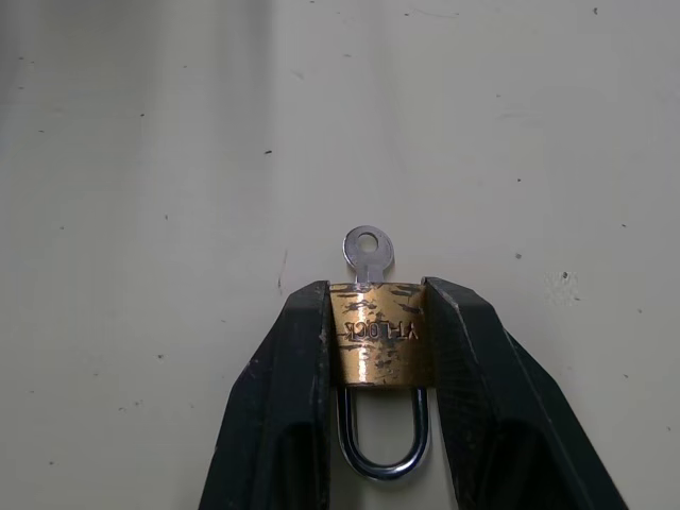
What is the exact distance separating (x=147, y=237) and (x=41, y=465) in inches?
2.20

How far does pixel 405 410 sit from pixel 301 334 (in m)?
0.039

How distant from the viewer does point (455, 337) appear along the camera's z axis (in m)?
0.075

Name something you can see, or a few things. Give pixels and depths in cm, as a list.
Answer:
- small golden-brass padlock (380, 346): 9.0 cm
- protruding silver key (367, 251): 11.2 cm

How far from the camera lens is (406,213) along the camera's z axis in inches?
4.53

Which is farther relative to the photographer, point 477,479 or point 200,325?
point 200,325

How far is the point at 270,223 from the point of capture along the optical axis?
0.112m

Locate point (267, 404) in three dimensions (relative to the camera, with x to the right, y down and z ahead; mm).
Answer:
(-10, 23, 64)

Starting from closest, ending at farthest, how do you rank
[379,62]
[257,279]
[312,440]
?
1. [312,440]
2. [257,279]
3. [379,62]

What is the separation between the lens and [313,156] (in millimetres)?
121

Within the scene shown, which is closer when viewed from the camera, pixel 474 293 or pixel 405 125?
pixel 474 293

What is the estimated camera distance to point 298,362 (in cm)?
6.9

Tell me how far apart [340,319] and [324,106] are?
0.227 ft

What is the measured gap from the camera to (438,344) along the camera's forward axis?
0.086 m

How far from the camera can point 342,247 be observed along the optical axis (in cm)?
11.2

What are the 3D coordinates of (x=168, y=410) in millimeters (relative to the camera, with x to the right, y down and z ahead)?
(-38, 35, 94)

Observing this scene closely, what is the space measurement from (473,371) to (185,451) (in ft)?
0.213

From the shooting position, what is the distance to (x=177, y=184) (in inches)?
4.55
